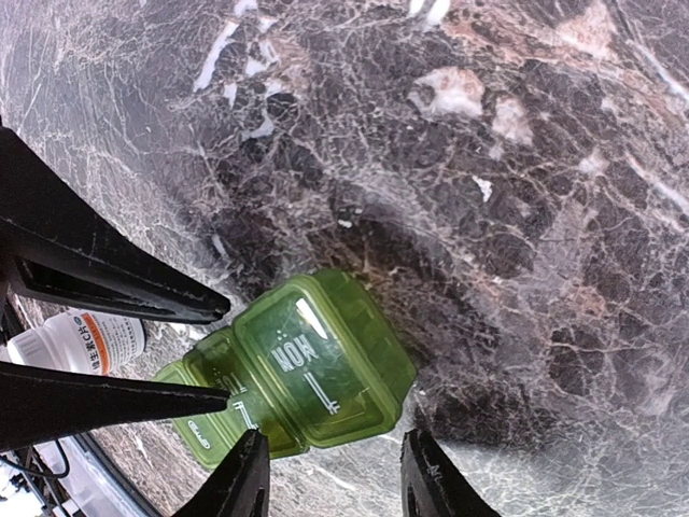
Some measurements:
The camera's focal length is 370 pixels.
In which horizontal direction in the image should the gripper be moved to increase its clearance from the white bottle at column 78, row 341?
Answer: right
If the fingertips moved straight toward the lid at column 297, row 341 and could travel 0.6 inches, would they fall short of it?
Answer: yes
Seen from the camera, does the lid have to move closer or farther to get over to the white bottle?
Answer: farther
